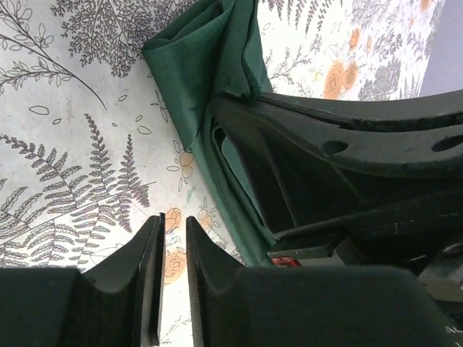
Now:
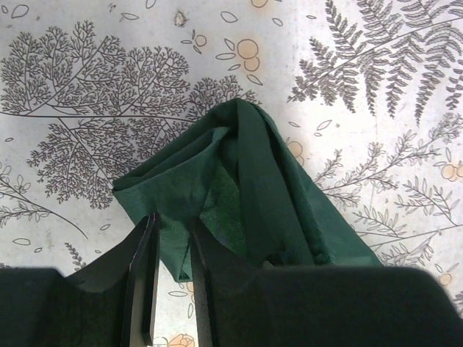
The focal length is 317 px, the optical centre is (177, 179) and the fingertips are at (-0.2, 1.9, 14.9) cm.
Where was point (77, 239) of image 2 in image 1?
[97, 110]
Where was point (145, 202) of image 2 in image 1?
[177, 61]
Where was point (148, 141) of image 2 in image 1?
[163, 11]
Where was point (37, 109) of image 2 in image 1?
out of view
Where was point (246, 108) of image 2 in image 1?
out of view
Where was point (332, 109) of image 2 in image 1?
[271, 14]
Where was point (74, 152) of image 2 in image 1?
[100, 8]
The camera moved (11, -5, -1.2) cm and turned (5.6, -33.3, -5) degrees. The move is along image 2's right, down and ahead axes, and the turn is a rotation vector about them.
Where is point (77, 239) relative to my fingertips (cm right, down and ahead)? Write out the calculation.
In image 1: (97, 110)
Lens distortion: small
Corrected for the turn = (97, 110) rotated by (-5.6, 33.3, 5) degrees = (292, 143)
Shift in x = 292 - 77 = 215 px
Pixels from centre = 292 - 177 = 115 px
Depth = (focal length * move right - pixels from centre * move ahead) / shift = (317 * 11 - 115 * (-1.2)) / 215 = (3487 - (-138)) / 215 = 3625 / 215 = 16.9 cm
Right of the camera = (x - centre x) * depth / focal length = (77 - 177) * 16.9 / 317 = -5.3 cm
Down from the camera = (y - centre y) * depth / focal length = (239 - 179) * 16.9 / 317 = 3.2 cm
From the fingertips = (right, down, depth) - fingertips = (-5.3, 3.2, 16.9) - (-0.2, 1.9, 14.9) = (-5.1, 1.3, 2.0) cm
Between the fingers? no
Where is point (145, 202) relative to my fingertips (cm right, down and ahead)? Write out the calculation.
In image 1: (177, 61)
Lens distortion: small
Corrected for the turn = (177, 61) rotated by (-5.6, 33.3, 5) degrees = (393, 86)
Shift in x = 393 - 145 = 248 px
Pixels from centre = 393 - 177 = 216 px
Depth = (focal length * move right - pixels from centre * move ahead) / shift = (317 * 11 - 216 * (-1.2)) / 248 = (3487 - (-259.2)) / 248 = 3746.2 / 248 = 15.1 cm
Right of the camera = (x - centre x) * depth / focal length = (145 - 177) * 15.1 / 317 = -1.5 cm
Down from the camera = (y - centre y) * depth / focal length = (202 - 179) * 15.1 / 317 = 1.1 cm
From the fingertips = (right, down, depth) - fingertips = (-1.5, 1.1, 15.1) - (-0.2, 1.9, 14.9) = (-1.3, -0.8, 0.2) cm
Between the fingers? maybe
